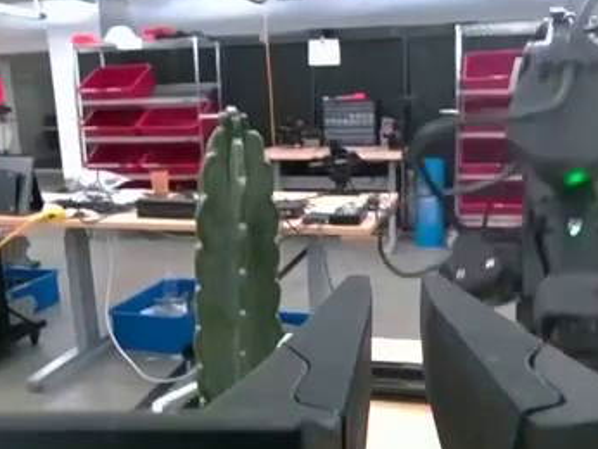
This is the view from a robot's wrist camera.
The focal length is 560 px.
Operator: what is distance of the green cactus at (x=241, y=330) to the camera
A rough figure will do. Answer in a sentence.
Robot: From where the picture was taken, the green cactus is about 16 inches away.
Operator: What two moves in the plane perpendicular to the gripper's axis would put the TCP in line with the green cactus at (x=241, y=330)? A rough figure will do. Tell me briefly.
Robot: Go 3 inches left and 6 inches down.
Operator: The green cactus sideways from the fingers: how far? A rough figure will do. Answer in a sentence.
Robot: The side-to-side move that centers the gripper on the green cactus is 3 inches left.
